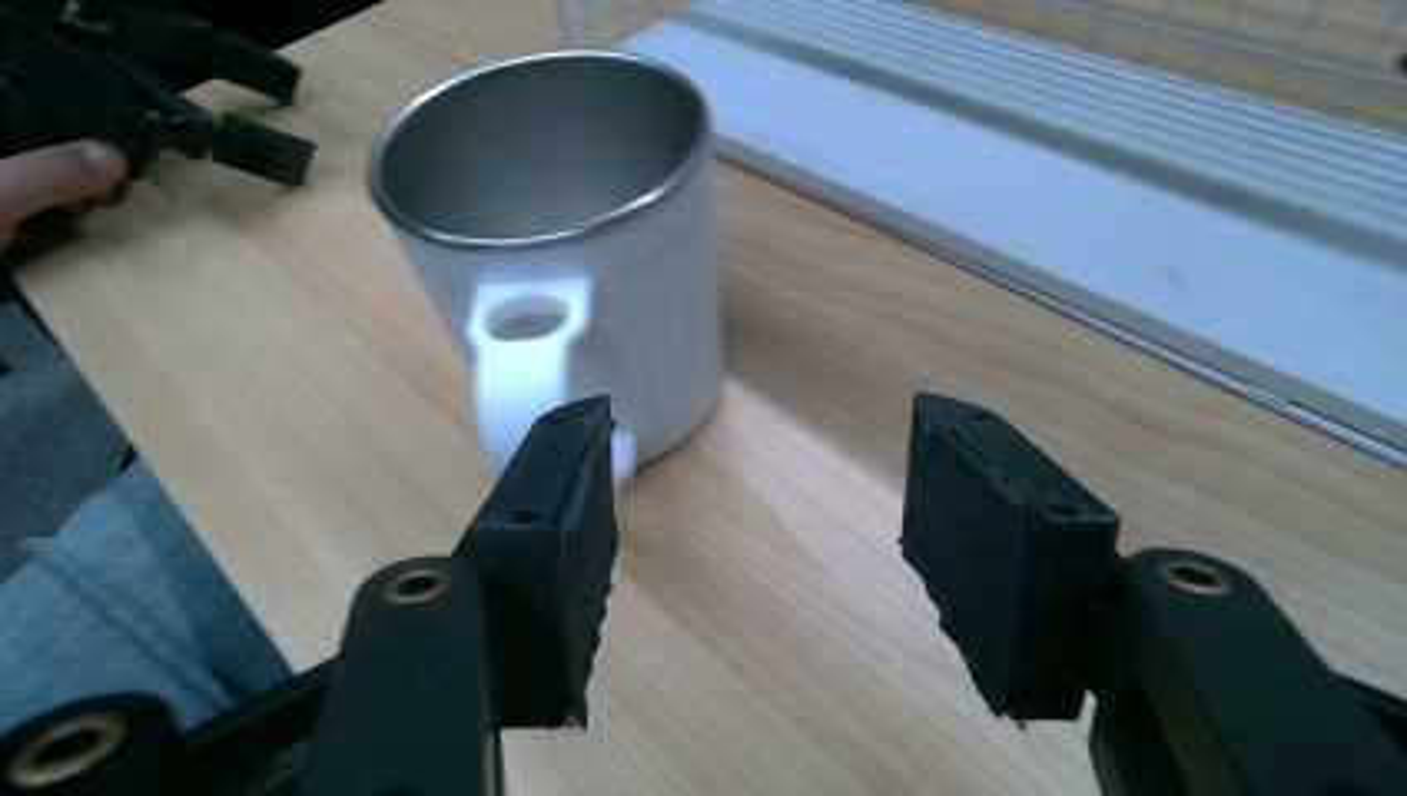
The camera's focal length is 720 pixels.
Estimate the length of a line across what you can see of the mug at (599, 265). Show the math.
Physical size ≈ 7.6 cm
Endpoints: (419, 278), (714, 258)
Size in the image = sqrt((714 - 419)^2 + (278 - 258)^2) = 296 px
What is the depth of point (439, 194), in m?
0.19
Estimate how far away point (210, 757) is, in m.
0.06
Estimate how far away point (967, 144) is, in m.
0.31
